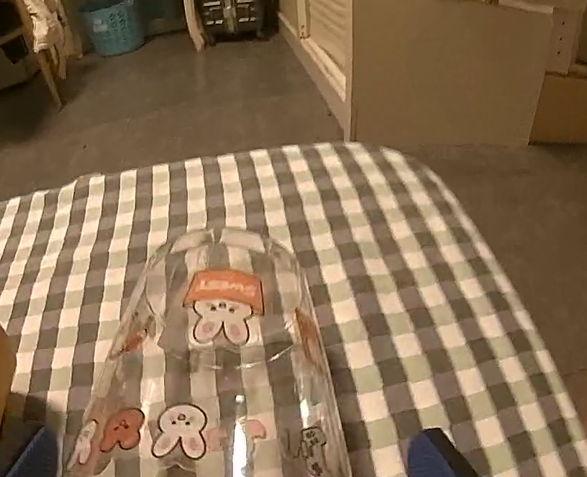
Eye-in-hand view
| sensor-to-surface at (524, 82) distance | 114.4cm. |
| camera-to-surface at (184, 206) distance | 22.4cm. |
| the surface at (323, 1) range from camera | 138.2cm. |
| the surface at (542, 436) vs the surface at (544, 45) nearer | The surface at (542, 436). |
| 3D distance between the surface at (184, 206) and the surface at (542, 436) | 19.3cm. |
| greater camera distance (the surface at (456, 384), the surface at (368, 93)) | The surface at (368, 93). |
| estimated 3D distance, the surface at (544, 45) to the surface at (524, 82) | 13.7cm. |
